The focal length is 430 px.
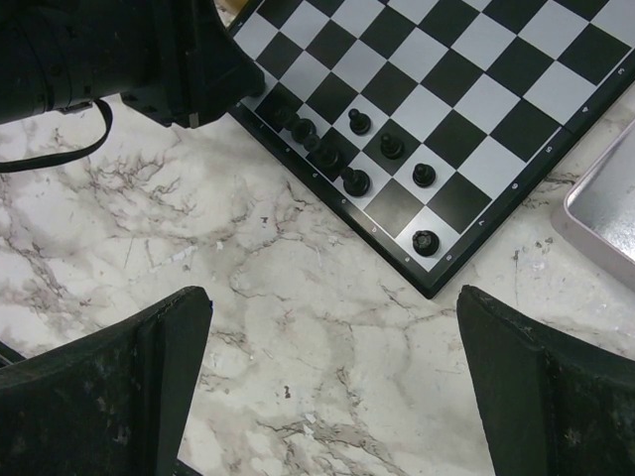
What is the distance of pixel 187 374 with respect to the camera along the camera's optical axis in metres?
0.131

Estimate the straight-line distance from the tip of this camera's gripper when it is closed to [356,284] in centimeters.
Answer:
17.5

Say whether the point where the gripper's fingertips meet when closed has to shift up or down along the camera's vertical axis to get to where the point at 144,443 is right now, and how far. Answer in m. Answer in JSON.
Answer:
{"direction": "down", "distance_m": 0.029}

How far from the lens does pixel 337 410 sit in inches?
12.40

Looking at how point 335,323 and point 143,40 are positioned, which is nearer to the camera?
point 143,40

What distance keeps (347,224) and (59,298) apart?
302 mm

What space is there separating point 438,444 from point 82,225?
373 millimetres

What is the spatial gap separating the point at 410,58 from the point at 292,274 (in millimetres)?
185

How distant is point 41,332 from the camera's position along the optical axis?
0.432m

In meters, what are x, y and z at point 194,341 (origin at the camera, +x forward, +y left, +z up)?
(0.138, 0.038, -0.033)

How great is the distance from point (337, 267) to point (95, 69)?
197 mm

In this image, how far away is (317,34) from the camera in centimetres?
34.1

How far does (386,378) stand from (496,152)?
0.174 meters

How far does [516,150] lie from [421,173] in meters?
0.064

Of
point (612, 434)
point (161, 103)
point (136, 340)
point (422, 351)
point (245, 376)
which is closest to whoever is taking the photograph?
point (612, 434)

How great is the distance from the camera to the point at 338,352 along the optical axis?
32.0 centimetres

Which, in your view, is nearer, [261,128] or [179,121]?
[179,121]

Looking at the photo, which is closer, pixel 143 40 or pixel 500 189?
pixel 143 40

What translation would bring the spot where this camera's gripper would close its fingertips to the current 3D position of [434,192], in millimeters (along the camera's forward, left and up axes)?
(143, -75, 51)

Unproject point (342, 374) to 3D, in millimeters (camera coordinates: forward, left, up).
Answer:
(317, -19, -101)

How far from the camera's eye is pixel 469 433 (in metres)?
0.280

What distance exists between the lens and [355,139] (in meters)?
0.318

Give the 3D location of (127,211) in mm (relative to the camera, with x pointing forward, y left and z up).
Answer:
(411, 176, 24)

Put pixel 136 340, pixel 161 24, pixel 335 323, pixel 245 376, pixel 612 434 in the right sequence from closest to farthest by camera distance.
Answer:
pixel 612 434 < pixel 136 340 < pixel 161 24 < pixel 335 323 < pixel 245 376

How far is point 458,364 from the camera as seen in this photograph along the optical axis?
28.8 centimetres

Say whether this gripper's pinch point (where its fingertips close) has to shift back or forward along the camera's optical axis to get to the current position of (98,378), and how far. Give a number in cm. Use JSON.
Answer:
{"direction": "back", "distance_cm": 6.2}

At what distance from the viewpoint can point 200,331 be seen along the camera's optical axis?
0.470 ft
